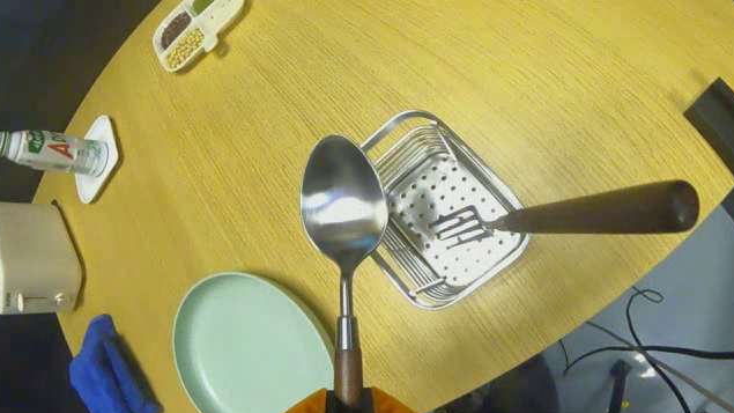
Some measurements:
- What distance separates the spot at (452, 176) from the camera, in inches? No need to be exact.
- It's 11 in away.
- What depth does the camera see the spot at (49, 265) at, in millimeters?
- Looks like 390 mm.
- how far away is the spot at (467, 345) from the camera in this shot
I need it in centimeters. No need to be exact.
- About 25 cm from the camera.
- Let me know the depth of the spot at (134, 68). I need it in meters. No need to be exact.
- The spot at (134, 68) sits about 0.51 m away.
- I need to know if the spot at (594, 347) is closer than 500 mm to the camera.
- no
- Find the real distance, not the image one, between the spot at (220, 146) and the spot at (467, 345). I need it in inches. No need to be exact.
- About 13 in.
